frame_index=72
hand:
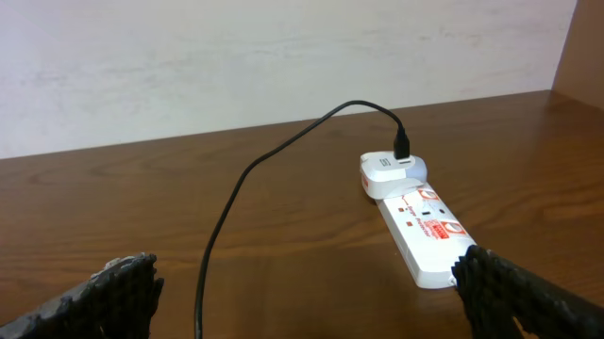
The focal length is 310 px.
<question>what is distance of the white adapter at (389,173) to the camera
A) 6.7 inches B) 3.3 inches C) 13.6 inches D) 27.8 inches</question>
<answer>C)</answer>
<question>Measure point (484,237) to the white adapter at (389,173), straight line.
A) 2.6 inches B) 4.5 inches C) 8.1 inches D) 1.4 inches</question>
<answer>B)</answer>
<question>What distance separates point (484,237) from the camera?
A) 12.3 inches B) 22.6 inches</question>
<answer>A)</answer>
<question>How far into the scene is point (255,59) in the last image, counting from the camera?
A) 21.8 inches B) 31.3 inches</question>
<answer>A)</answer>
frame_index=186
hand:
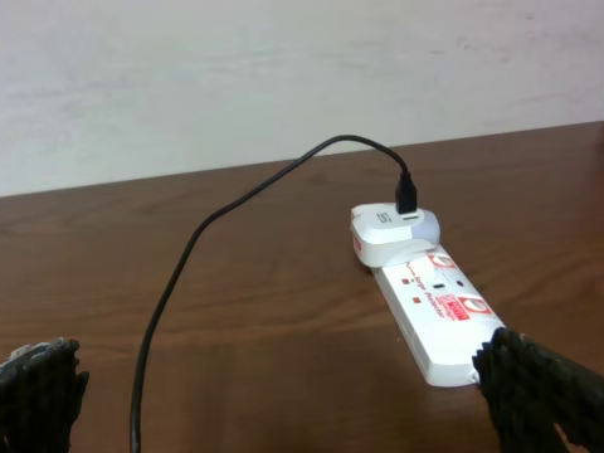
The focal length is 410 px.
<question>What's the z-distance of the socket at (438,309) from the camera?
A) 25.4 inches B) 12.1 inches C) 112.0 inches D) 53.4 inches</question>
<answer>B)</answer>
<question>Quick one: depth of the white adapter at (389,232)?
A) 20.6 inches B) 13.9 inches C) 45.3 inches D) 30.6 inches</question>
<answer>B)</answer>
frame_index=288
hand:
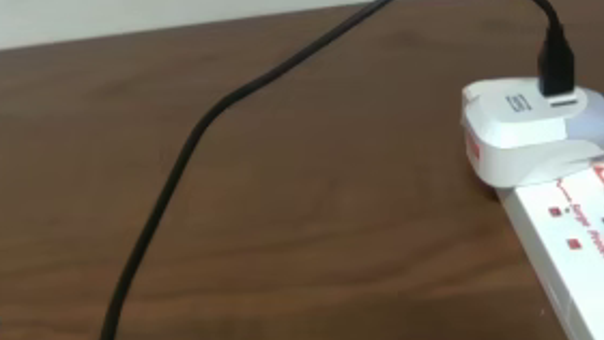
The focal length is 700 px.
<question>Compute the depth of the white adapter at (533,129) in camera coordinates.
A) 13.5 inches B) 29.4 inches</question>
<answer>A)</answer>
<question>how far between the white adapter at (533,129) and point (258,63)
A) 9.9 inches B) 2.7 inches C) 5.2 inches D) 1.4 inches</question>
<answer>A)</answer>
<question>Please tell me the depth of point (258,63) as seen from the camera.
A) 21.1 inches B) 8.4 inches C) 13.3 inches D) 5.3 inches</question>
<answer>A)</answer>
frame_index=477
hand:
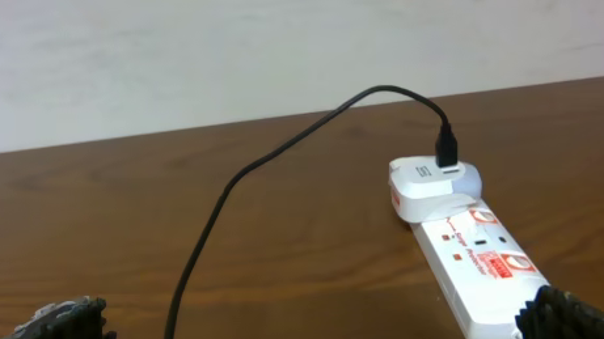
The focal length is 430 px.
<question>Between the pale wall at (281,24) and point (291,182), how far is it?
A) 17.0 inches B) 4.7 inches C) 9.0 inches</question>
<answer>C)</answer>
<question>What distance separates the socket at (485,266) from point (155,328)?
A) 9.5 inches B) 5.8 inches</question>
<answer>A)</answer>
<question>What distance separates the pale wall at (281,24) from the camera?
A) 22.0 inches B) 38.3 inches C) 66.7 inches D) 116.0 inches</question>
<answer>A)</answer>
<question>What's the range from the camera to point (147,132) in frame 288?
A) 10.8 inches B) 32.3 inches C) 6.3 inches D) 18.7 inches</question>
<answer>D)</answer>
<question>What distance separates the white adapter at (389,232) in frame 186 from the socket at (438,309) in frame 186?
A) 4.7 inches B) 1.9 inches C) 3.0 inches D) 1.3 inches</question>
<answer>C)</answer>
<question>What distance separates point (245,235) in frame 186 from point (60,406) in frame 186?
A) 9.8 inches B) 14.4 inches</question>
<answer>B)</answer>
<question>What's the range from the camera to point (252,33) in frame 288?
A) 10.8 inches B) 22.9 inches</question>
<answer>B)</answer>
